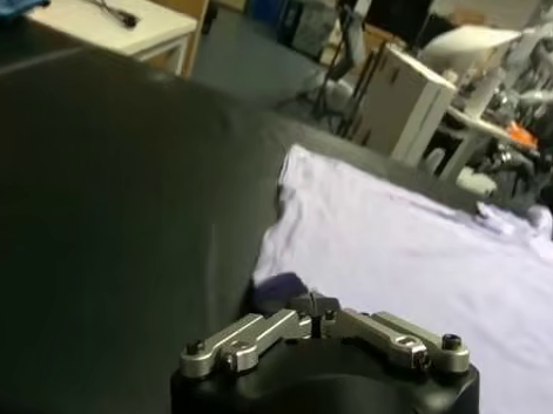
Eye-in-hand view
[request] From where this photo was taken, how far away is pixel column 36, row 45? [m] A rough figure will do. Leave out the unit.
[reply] 0.58
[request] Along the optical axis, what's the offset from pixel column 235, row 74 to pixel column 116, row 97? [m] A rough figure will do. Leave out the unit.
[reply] -3.22
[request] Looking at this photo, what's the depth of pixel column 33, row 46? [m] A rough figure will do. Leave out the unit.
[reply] 0.57
